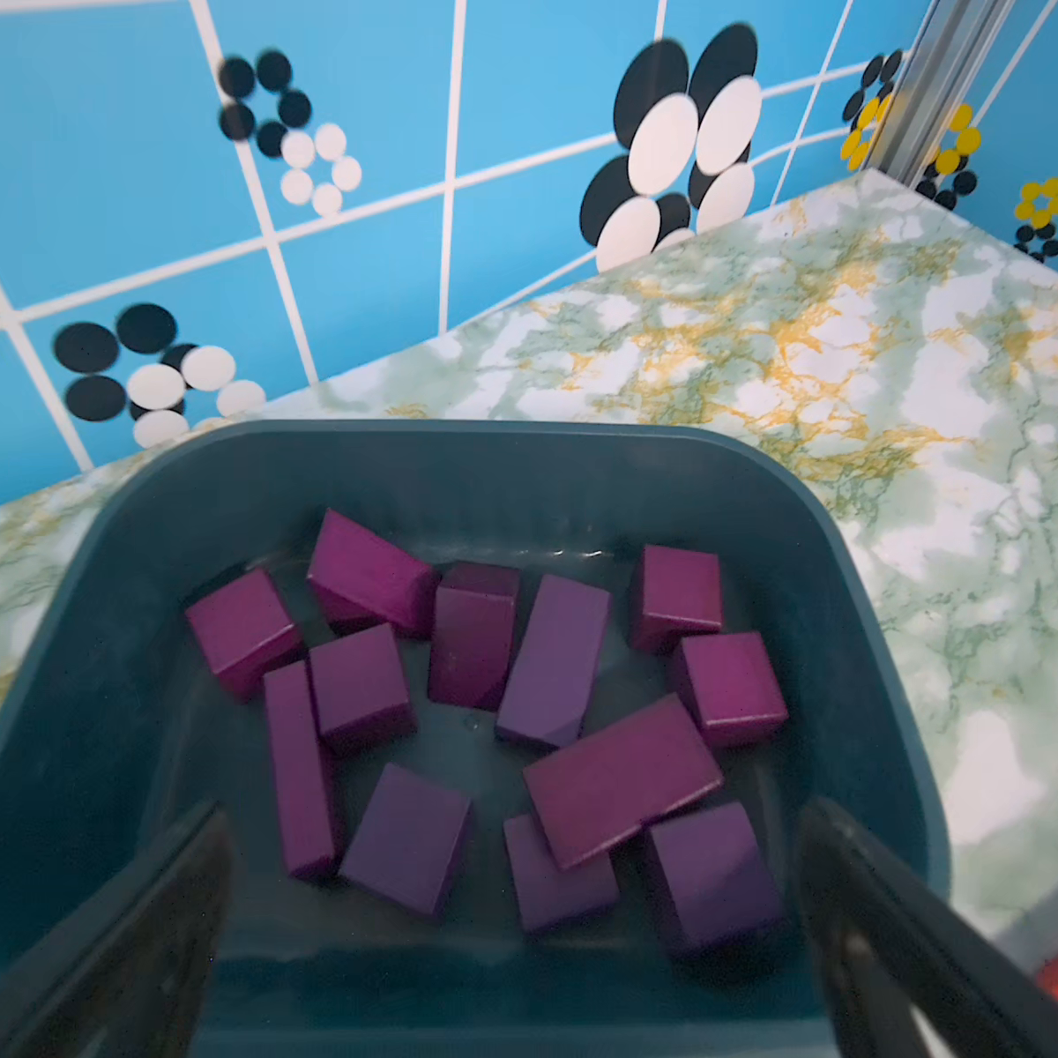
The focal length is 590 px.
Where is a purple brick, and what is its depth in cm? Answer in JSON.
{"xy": [412, 835], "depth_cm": 17.3}
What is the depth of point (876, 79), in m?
0.451
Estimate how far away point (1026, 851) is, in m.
0.203
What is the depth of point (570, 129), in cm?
33.0
